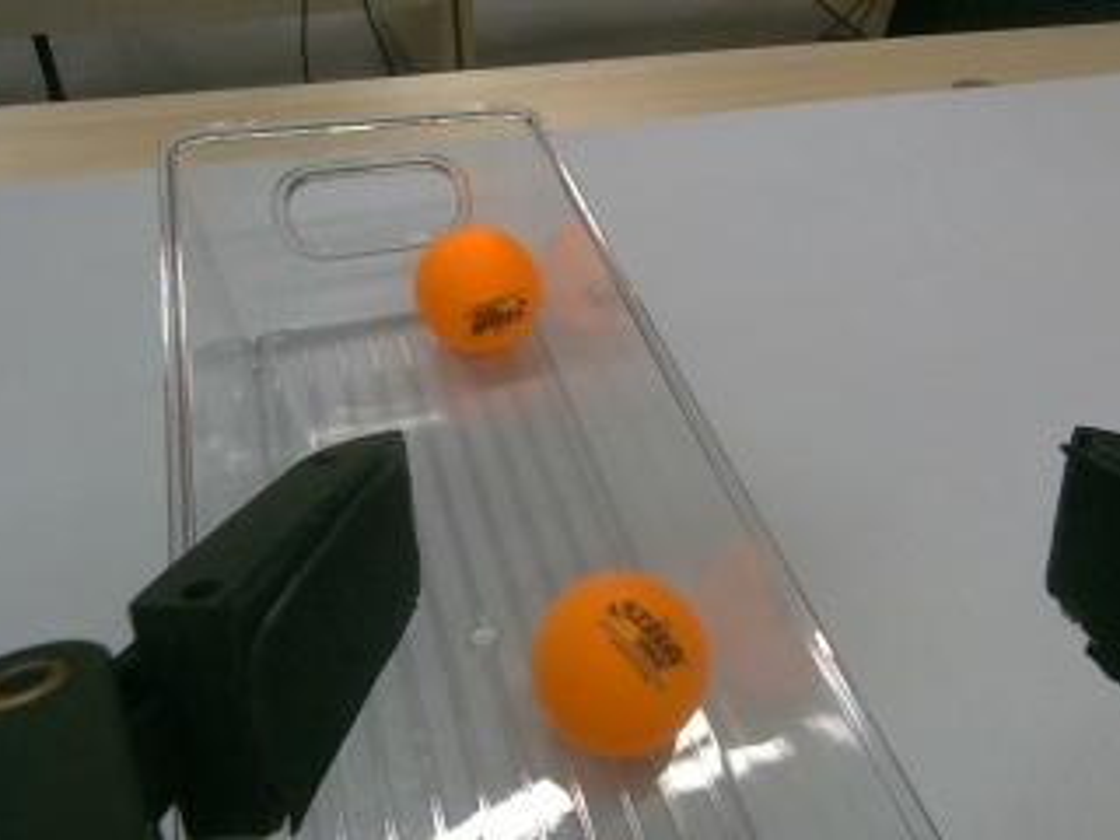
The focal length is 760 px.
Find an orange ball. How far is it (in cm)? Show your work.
Position in the image: (617, 638)
Opposite edges: (556, 728), (685, 599)
Apparent size = sqrt((685 - 556)**2 + (728 - 599)**2) = 182 px
True size ~ 3.8 cm
Distance from the camera = focal length * true size / apparent size = 760 * 3.8 / 182 = 15.9 cm
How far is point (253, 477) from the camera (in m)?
0.216
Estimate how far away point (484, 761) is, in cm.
17.9
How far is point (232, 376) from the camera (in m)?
0.236
